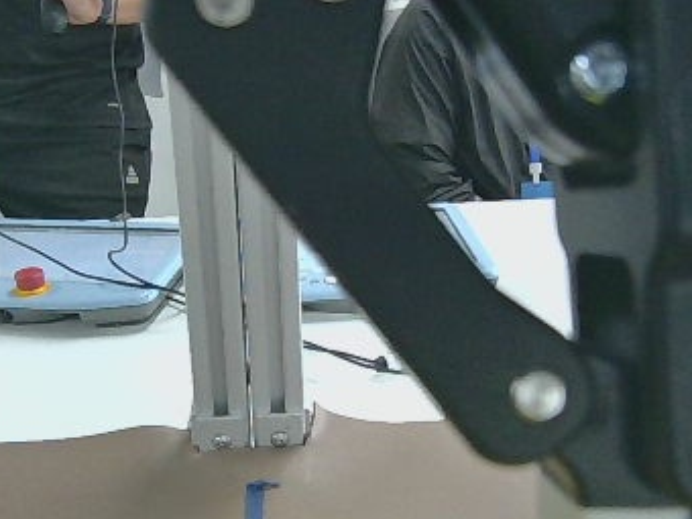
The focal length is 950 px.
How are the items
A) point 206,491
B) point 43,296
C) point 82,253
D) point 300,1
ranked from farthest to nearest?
point 82,253, point 43,296, point 206,491, point 300,1

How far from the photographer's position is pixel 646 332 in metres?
0.107

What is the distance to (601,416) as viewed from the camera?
10.9 centimetres

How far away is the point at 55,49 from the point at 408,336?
54.47 inches

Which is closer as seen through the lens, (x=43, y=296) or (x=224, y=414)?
(x=224, y=414)

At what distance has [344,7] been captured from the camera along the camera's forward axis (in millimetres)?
105

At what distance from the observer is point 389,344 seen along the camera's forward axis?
10.9cm

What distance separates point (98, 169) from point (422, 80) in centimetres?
55.0

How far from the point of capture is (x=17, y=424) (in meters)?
0.776

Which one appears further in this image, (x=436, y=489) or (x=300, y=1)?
(x=436, y=489)

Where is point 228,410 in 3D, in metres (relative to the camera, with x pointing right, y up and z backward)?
(-0.066, -0.085, -0.532)

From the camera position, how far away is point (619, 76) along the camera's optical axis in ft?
0.340

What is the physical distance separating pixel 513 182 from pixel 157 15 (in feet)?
5.121

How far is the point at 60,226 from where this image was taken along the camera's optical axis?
112.2cm

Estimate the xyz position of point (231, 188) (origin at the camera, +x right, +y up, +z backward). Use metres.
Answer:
(-0.059, 0.036, -0.483)

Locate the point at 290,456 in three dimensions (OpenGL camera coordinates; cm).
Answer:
(-3.2, -11.3, -53.5)

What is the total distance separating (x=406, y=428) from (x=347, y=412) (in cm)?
21.7

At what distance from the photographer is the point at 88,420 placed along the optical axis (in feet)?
2.553

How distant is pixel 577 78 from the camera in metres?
0.104

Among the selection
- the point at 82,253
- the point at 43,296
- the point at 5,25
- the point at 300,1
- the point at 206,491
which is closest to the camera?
the point at 300,1

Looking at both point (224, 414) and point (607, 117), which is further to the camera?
point (224, 414)

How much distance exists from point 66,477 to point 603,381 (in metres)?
0.469
